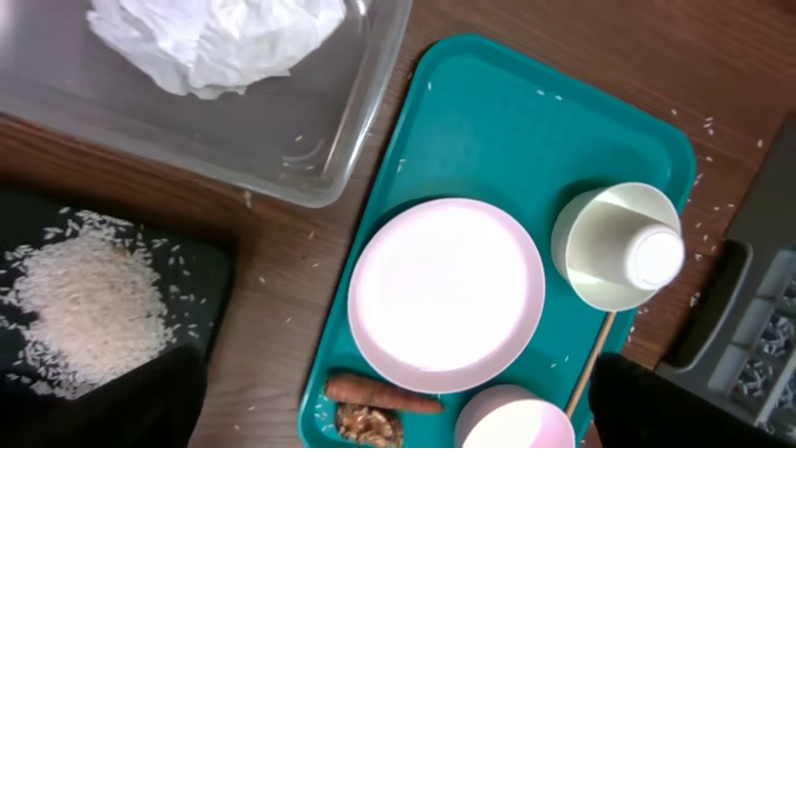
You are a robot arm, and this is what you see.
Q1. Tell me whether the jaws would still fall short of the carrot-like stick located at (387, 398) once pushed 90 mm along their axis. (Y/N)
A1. Y

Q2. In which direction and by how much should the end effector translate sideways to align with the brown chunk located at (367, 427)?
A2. 29 mm left

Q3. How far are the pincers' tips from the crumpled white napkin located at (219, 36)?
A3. 270 mm

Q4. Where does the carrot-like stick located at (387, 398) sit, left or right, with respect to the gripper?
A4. left

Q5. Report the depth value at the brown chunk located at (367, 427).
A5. 378 mm

